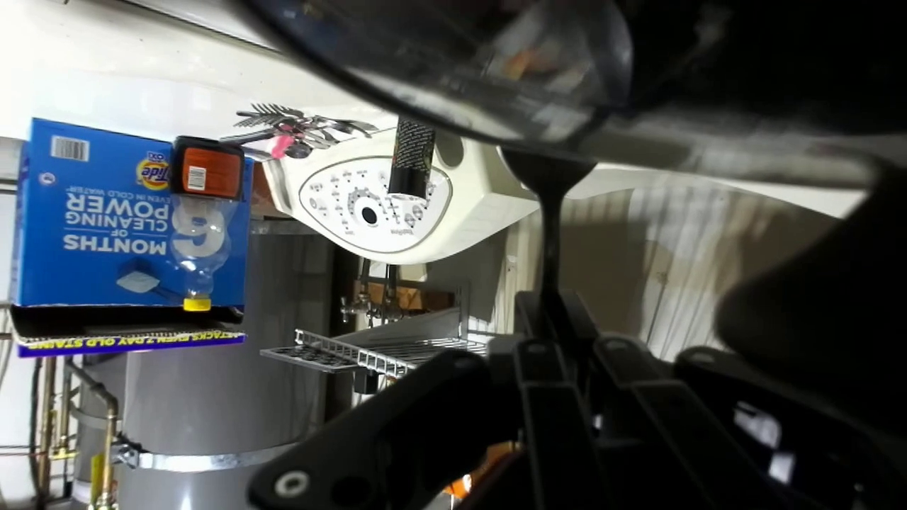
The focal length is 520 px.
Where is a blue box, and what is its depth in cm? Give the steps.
Location: (93, 248)
Opposite edges: (97, 305), (110, 132)
Apparent size = √((110 − 97)² + (305 − 132)²) = 173 px
Physical size ≈ 24.3 cm
Depth = focal length × physical size / apparent size = 520 × 24.3 / 173 = 73.0 cm
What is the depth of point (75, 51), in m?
0.38
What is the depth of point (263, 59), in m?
0.41
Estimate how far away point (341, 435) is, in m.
0.09
